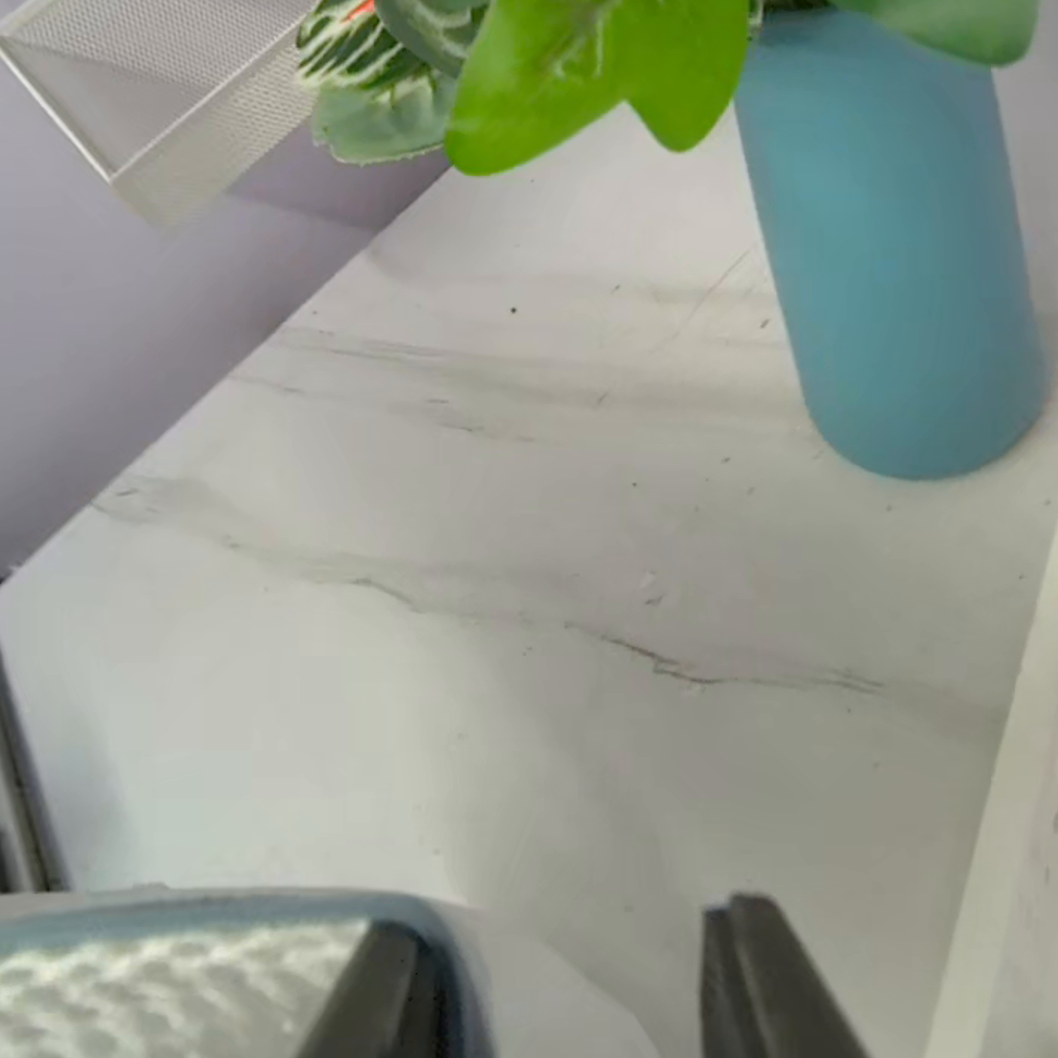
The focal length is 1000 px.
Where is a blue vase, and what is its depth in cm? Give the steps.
Pixel: (878, 166)
Edges: (770, 262), (1017, 215)
Size in pixels = √((1017 - 770)² + (262 - 215)²) = 251 px
Real size ≈ 8.6 cm
Depth = focal length · real size / size in pixels = 1000 · 8.6 / 251 = 34.3 cm
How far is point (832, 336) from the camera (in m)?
0.379
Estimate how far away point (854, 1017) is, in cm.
33.1
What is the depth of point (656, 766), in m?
0.406
